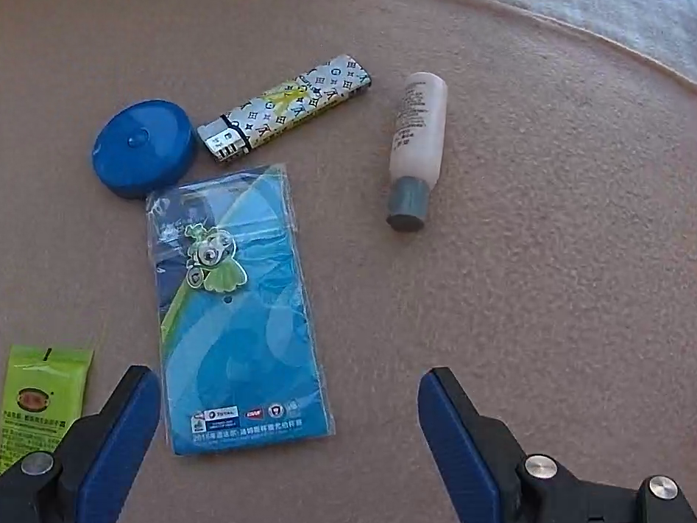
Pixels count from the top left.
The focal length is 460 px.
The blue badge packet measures 5.6 centimetres across.
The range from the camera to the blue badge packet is 15.6 centimetres.
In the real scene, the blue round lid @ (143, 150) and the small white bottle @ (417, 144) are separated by 11.7 centimetres, point to point.
